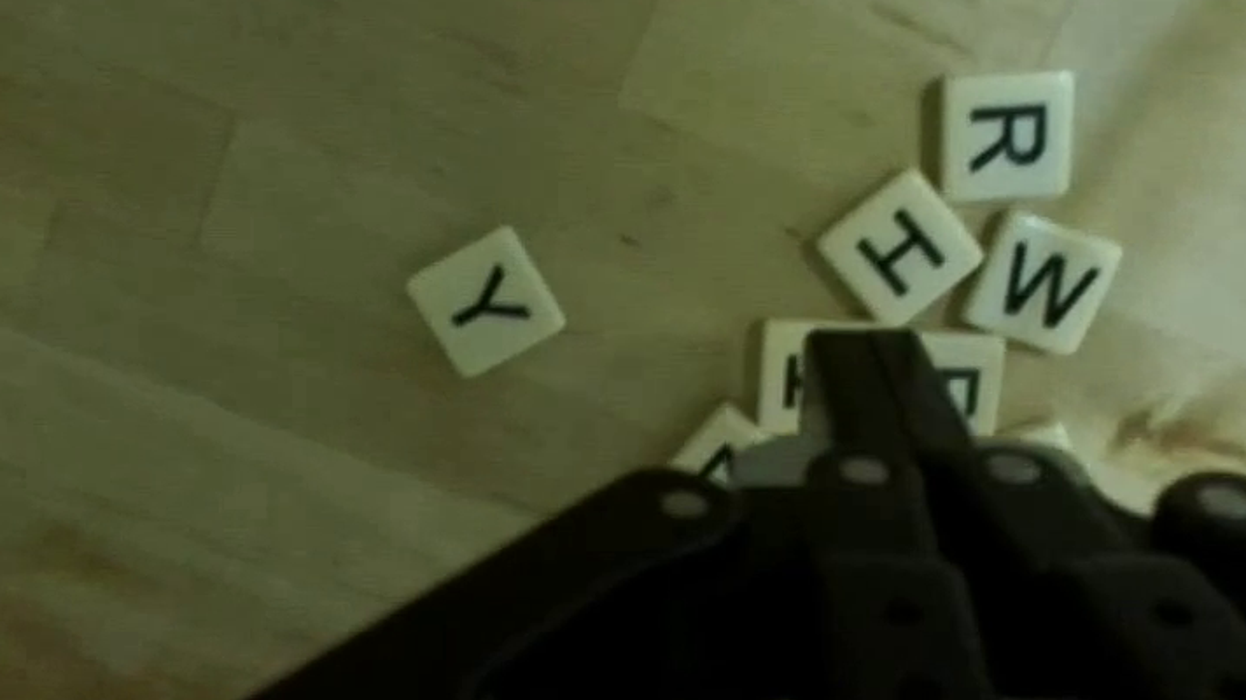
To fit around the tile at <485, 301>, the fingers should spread 2 centimeters.
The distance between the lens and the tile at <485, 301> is 20 centimeters.
